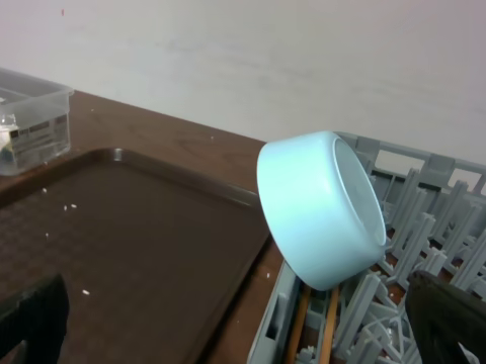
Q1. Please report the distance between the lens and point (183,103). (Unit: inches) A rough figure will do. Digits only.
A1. 27

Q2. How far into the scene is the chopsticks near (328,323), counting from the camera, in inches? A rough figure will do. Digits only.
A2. 10

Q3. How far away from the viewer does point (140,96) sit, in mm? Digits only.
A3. 711

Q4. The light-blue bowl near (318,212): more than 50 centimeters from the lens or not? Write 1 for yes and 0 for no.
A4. 0

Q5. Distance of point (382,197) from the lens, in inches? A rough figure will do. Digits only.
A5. 19

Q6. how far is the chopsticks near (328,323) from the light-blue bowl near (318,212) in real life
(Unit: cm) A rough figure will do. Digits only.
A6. 11

